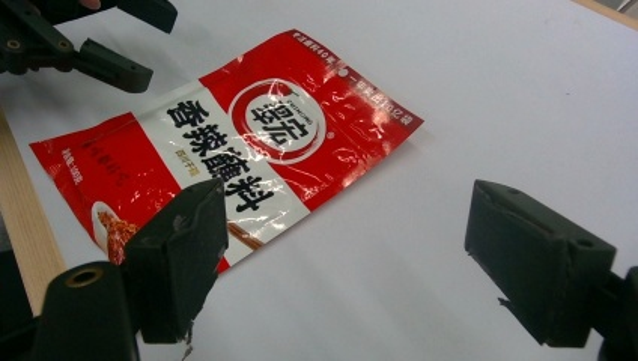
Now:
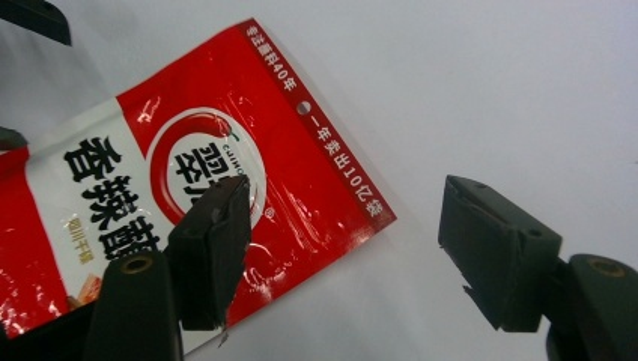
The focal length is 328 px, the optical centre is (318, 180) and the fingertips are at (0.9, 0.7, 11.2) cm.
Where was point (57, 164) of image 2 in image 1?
[163, 116]
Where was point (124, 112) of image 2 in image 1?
[207, 86]
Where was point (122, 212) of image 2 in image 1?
[215, 145]
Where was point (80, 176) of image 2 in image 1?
[180, 124]
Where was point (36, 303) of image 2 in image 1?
[161, 198]
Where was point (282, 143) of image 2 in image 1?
[331, 93]
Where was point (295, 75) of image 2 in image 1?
[334, 55]
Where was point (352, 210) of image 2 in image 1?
[390, 123]
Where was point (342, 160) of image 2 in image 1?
[377, 97]
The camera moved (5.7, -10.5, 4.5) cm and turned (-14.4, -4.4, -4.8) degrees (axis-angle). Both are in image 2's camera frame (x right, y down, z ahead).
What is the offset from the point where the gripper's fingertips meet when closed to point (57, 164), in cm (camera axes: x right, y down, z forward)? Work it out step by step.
Same point in image 1: (163, 116)
Lens distortion: small
With the camera's turn undone = (163, 116) rotated by (14.4, 4.4, 4.8) degrees = (190, 15)
Disparity in y = 15 - 164 = -149 px
Pixels from centre = 15 - 180 = -165 px
Depth = (focal length * move down - pixels from centre * move ahead) / disparity = (328 * (-10.5) - (-165) * 4.5) / (-149) = (-3444 - (-742.5)) / (-149) = -2701.5 / (-149) = 18.1 cm
Right of the camera = (x - centre x) * depth / focal length = (57 - 318) * 18.1 / 328 = -14.4 cm
Down from the camera = (y - centre y) * depth / focal length = (164 - 180) * 18.1 / 328 = -0.9 cm
From the fingertips = (right, down, depth) - fingertips = (-14.4, -0.9, 18.1) - (0.9, 0.7, 11.2) = (-15.3, -1.6, 6.9) cm
Between the fingers? no
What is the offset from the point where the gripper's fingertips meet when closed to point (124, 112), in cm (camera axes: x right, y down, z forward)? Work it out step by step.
Same point in image 1: (207, 86)
Lens distortion: small
With the camera's turn undone = (207, 86) rotated by (14.4, 4.4, 4.8) degrees = (236, -18)
Disparity in y = -18 - 112 = -130 px
Pixels from centre = -18 - 180 = -198 px
Depth = (focal length * move down - pixels from centre * move ahead) / disparity = (328 * (-10.5) - (-198) * 4.5) / (-130) = (-3444 - (-891)) / (-130) = -2553 / (-130) = 19.6 cm
Right of the camera = (x - centre x) * depth / focal length = (124 - 318) * 19.6 / 328 = -11.6 cm
Down from the camera = (y - centre y) * depth / focal length = (112 - 180) * 19.6 / 328 = -4.1 cm
From the fingertips = (right, down, depth) - fingertips = (-11.6, -4.1, 19.6) - (0.9, 0.7, 11.2) = (-12.5, -4.8, 8.4) cm
Between the fingers? no
